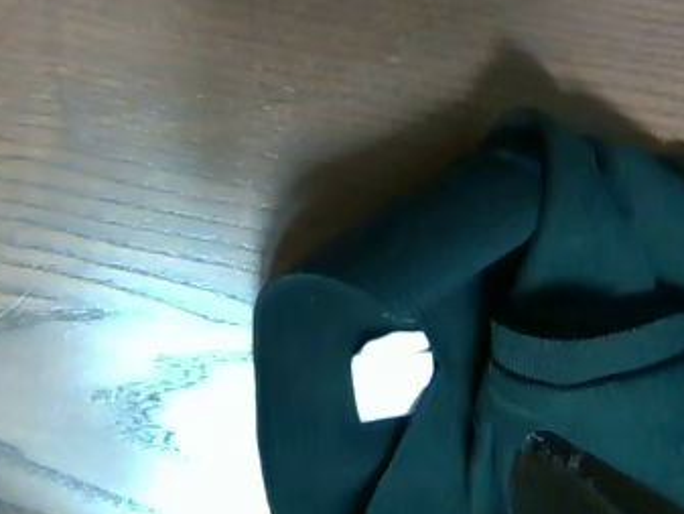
Q1. How far left/right must the TCP travel to sit in line with the cloth @ [644, 293], in millimeters?
A1. Right by 126 mm.

Q2. How far left/right must the TCP travel to sit in line with the small white tag, in millimeters?
A2. Right by 50 mm.

Q3. How far is the cloth @ [644, 293] from me, looking through this camera, in millimeters?
A3. 208 mm.

